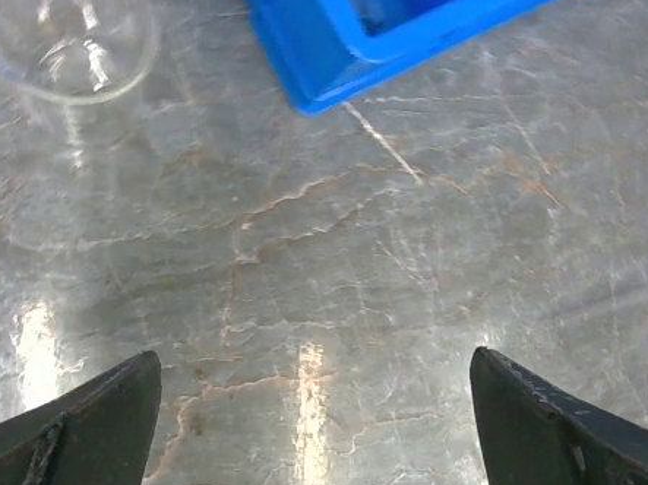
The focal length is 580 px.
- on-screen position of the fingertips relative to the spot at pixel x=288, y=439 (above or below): above
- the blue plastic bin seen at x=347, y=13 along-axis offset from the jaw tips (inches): 5.4
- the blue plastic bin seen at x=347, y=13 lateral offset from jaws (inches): 0.5 to the right
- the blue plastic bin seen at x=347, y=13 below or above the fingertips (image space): above
